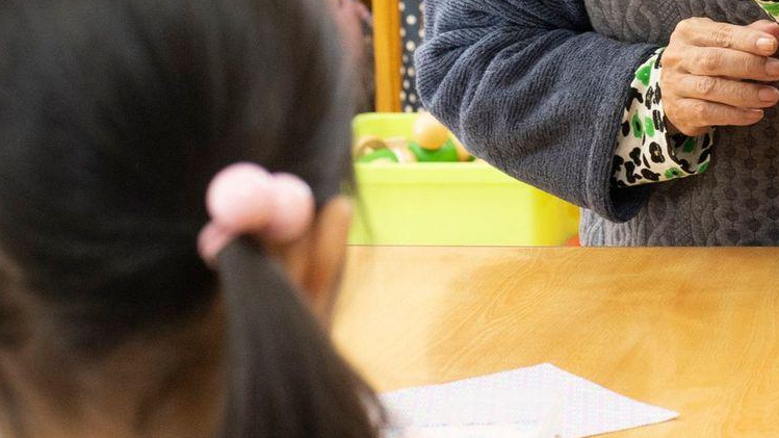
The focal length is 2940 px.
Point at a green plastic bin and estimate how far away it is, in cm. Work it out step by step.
Position in the image: (448, 201)
Opposite edges: (355, 180), (574, 231)
Size in the image = sqrt((574 - 355)^2 + (231 - 180)^2) = 225 px
Real size: about 15.4 cm
Depth = focal length * real size / size in the image = 2940 * 15.4 / 225 = 201.2 cm
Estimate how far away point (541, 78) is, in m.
1.699
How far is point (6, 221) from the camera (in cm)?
122.2
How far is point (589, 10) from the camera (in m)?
1.749
